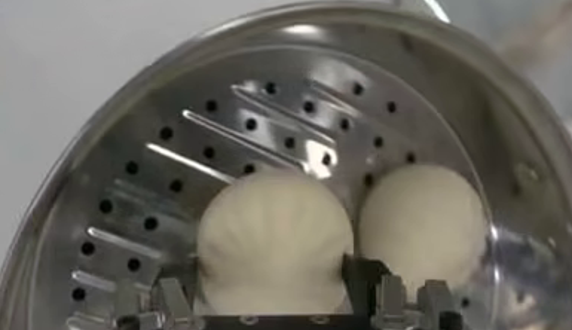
[request] Measure the straight-line distance from the spot at (187, 128) to the baozi at pixel (274, 232). Round it.
[reply] About 0.07 m
[request] Depth to the spot at (444, 196), please. Round it.
[reply] About 0.28 m
[request] Depth reading at the baozi at pixel (274, 232)? Round it.
[reply] About 0.24 m
[request] In terms of depth, which comes first from the camera: the spot at (30, 61) or the spot at (187, 128)?
[reply] The spot at (187, 128)
[request] Which one's further back, the spot at (28, 259) or the spot at (196, 104)?
[reply] The spot at (196, 104)
[request] How far from the camera would you say the spot at (551, 153) is? Round it.
[reply] About 0.26 m
[request] Depth reading at the spot at (286, 18)? Round it.
[reply] About 0.20 m
